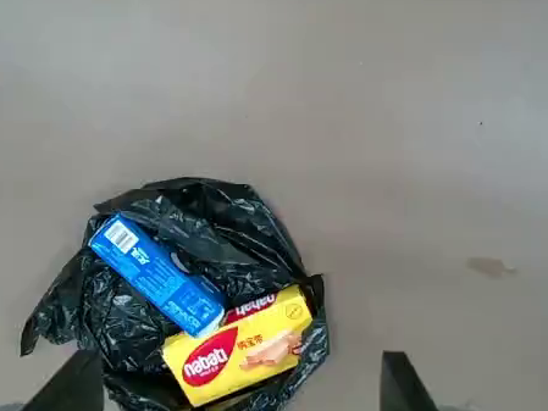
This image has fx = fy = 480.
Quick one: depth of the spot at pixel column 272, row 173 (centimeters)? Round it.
Looks like 61 cm.
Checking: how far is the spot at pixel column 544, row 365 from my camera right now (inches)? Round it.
The spot at pixel column 544, row 365 sits about 26 in away.
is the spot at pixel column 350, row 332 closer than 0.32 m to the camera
no
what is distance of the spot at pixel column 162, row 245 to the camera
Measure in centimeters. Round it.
About 58 cm from the camera.
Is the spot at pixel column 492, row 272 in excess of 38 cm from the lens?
yes
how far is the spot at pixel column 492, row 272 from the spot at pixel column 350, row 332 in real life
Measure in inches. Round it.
Roughly 8 in in a straight line.
